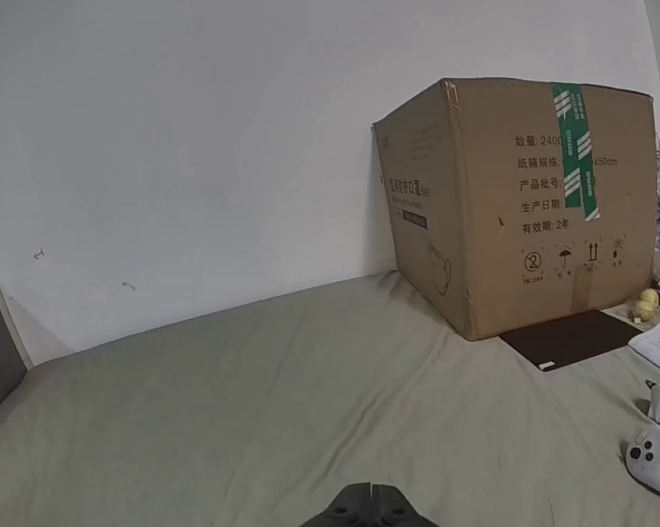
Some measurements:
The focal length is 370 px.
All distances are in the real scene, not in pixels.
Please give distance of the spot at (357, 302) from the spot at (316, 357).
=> about 0.296 m
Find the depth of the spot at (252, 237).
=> about 1.212 m
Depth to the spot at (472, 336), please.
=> about 0.681 m
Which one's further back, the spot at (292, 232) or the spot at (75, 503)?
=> the spot at (292, 232)
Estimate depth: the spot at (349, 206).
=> about 1.226 m
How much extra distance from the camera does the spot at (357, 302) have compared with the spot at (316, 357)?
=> about 0.264 m
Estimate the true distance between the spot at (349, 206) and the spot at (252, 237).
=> about 0.335 m
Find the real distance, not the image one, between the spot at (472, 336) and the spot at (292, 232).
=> about 0.719 m
